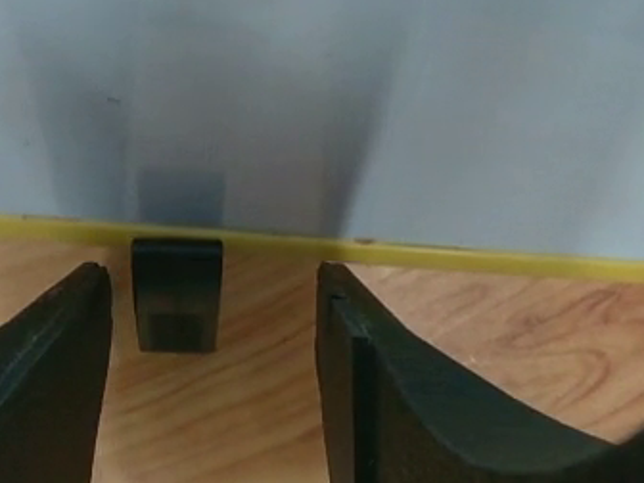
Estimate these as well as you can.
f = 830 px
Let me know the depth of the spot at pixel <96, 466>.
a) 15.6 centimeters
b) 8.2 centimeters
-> a
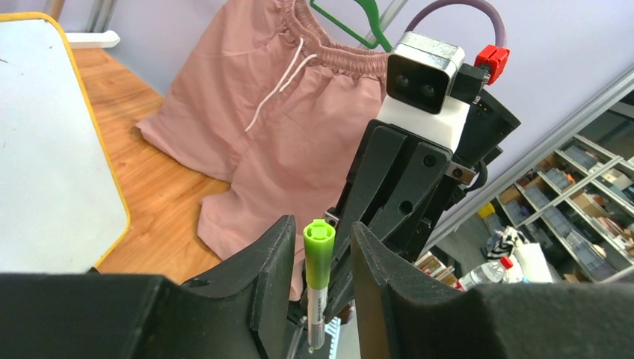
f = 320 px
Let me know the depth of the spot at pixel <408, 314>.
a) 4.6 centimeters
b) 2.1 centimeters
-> a
